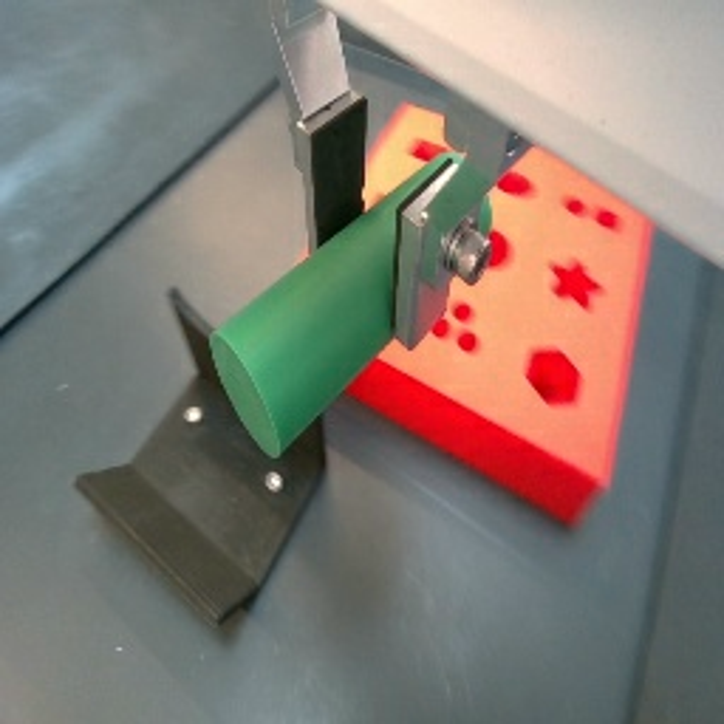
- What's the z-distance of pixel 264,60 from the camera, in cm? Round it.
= 54
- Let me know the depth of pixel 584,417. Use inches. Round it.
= 11
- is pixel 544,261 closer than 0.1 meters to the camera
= No
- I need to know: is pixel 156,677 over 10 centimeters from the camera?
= Yes
